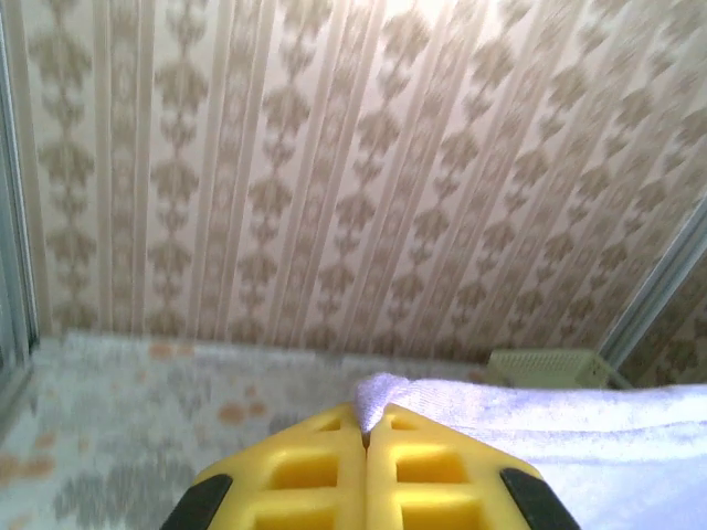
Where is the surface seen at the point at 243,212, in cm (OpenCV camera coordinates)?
(-18.0, -8.4, 68.2)

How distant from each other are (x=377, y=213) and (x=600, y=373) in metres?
0.617

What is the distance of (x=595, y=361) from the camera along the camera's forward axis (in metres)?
0.933

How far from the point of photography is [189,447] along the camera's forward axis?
1.950ft

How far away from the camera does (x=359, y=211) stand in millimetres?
719

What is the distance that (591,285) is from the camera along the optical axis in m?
0.917

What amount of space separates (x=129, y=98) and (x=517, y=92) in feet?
1.845

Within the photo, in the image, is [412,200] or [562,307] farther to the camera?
[562,307]

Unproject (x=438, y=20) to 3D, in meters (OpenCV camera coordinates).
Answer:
(0.111, -0.338, 0.589)

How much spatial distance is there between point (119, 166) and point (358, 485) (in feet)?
2.191

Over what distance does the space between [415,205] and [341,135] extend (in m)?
0.178

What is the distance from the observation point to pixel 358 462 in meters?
0.067

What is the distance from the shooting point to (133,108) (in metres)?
0.575

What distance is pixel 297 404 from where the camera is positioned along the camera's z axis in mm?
710

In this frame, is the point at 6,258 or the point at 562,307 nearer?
the point at 6,258

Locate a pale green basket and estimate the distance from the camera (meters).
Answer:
(550, 369), 0.926 meters

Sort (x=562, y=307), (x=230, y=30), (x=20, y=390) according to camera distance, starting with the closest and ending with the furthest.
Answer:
1. (x=230, y=30)
2. (x=20, y=390)
3. (x=562, y=307)

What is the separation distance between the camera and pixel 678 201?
0.842m
